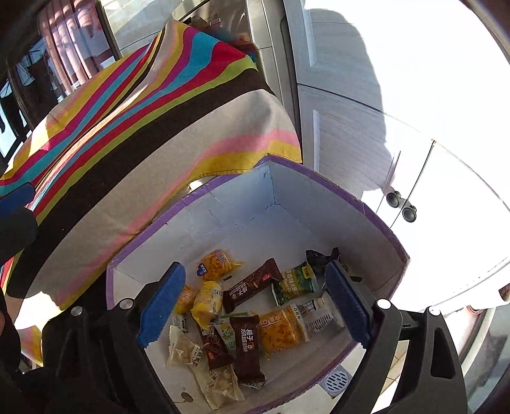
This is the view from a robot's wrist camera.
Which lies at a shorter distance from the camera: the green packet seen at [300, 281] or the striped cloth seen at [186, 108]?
The striped cloth.
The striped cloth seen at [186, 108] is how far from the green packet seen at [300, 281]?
Roughly 0.26 m.
